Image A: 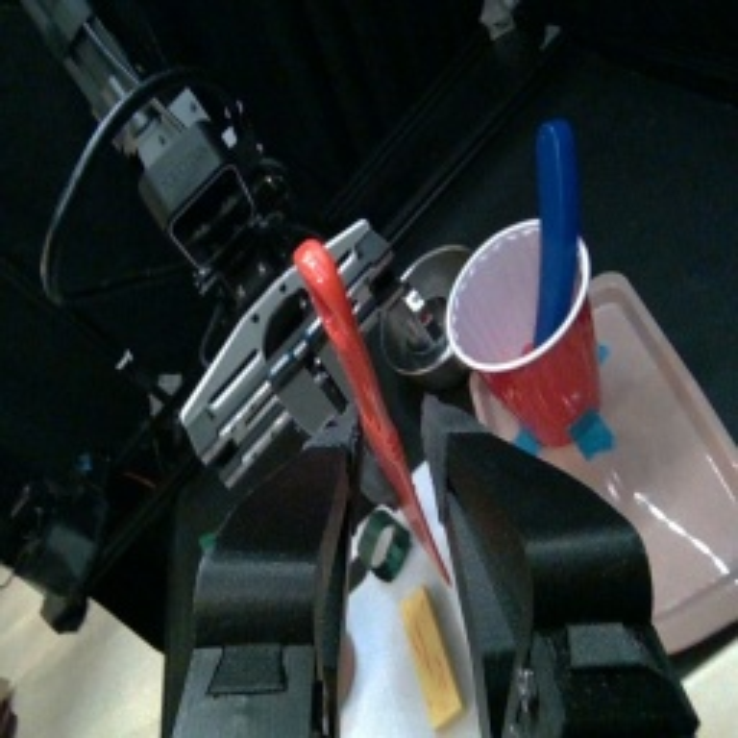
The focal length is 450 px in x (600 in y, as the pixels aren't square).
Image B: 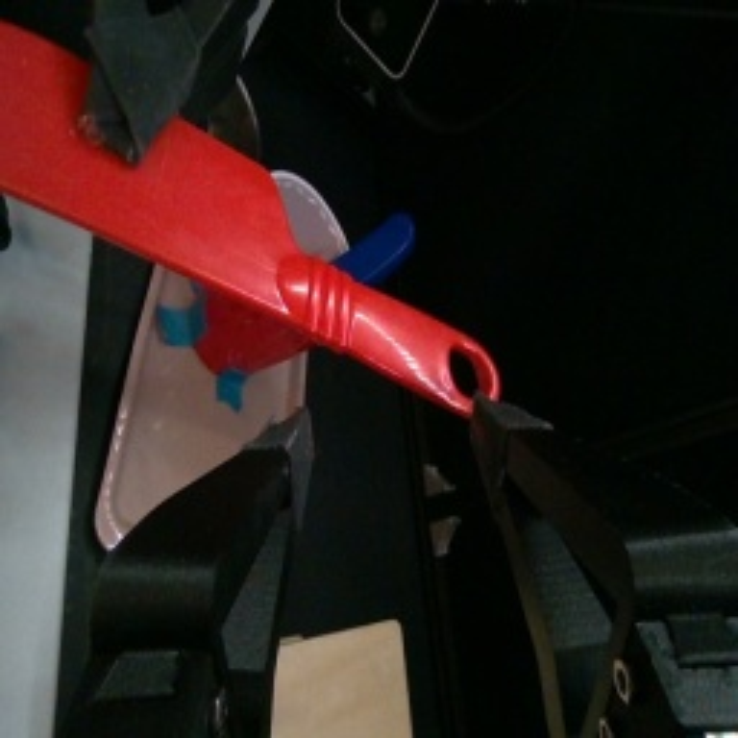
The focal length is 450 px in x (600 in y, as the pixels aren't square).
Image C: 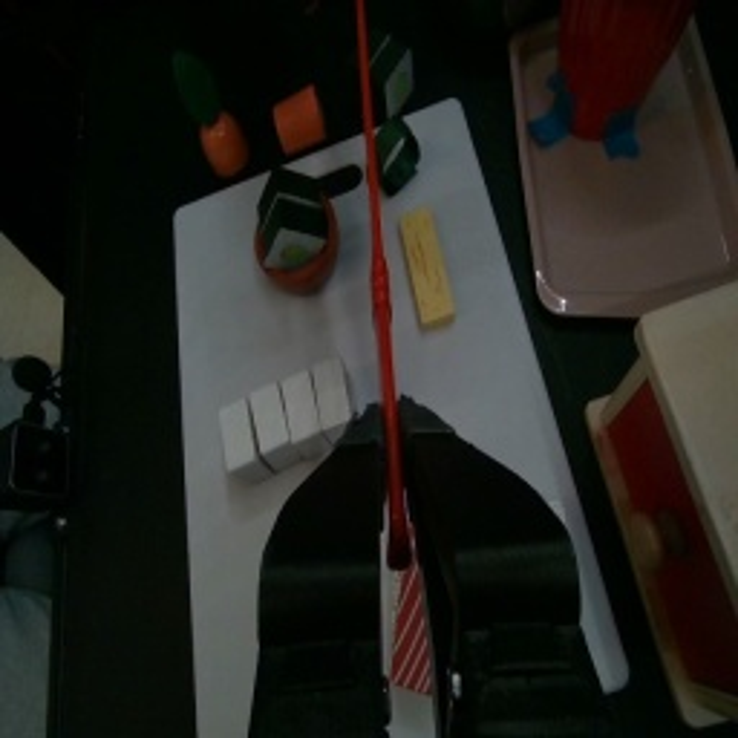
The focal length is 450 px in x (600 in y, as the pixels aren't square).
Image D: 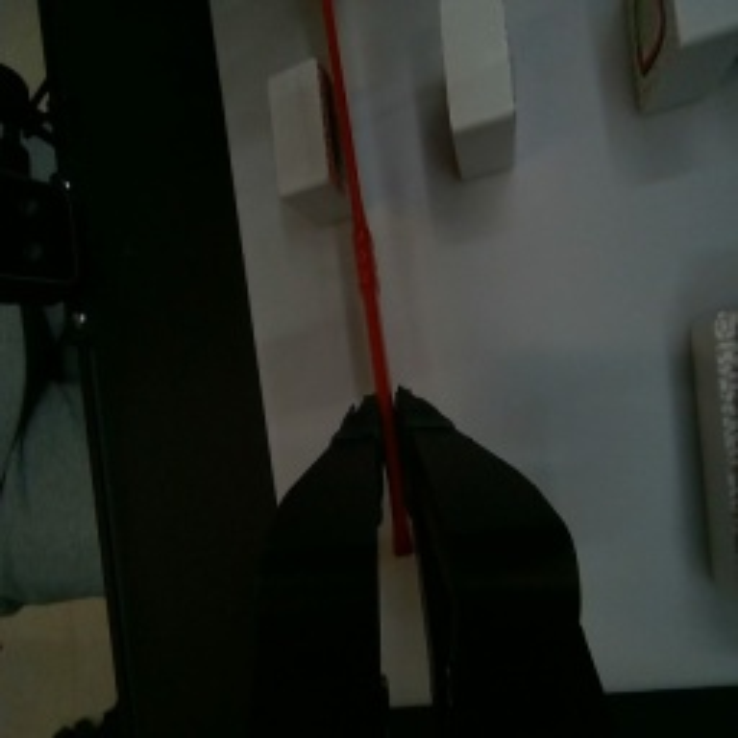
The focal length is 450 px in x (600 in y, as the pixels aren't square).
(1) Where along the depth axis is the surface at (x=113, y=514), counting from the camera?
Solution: About 9.2 inches.
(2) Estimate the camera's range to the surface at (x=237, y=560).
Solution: About 8.3 inches.
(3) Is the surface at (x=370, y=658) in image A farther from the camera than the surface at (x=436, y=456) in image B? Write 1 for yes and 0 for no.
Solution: 0
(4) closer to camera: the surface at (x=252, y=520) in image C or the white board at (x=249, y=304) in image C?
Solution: The surface at (x=252, y=520) in image C.
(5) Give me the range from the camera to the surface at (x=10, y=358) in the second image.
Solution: About 10.3 inches.
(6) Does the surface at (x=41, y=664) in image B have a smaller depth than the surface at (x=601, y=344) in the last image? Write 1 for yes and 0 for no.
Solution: 0
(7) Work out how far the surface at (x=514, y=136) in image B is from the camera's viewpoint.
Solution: About 20.8 inches.
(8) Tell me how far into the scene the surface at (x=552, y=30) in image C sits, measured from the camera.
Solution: About 15.5 inches.
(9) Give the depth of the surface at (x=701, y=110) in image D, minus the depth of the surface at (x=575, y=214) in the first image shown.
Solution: -4.6 inches.
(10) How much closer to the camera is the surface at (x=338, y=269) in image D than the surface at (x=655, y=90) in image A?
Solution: 9.8 inches.
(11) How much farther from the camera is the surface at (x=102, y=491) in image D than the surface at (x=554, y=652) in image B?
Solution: 5.3 inches.
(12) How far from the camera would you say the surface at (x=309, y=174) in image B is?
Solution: About 20.9 inches.
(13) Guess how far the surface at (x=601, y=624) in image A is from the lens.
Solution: About 2.8 inches.
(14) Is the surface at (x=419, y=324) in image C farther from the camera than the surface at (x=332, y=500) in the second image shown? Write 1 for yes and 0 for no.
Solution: 0
